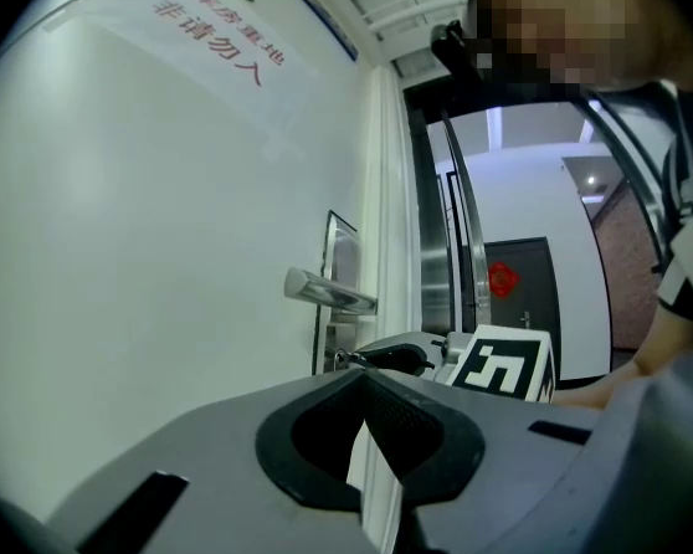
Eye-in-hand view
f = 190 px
How far is point <297, 242> from where the picture was taken in centimetres? Tell me briefly.

Roughly 21.2 centimeters from the viewpoint.

Does point <493, 282> appear closer to the camera than point <219, 343> in this picture?

No.

depth of point <456, 373>
In centimetres, please. Tell me briefly.

Point <456, 373> sits about 11.6 centimeters away.

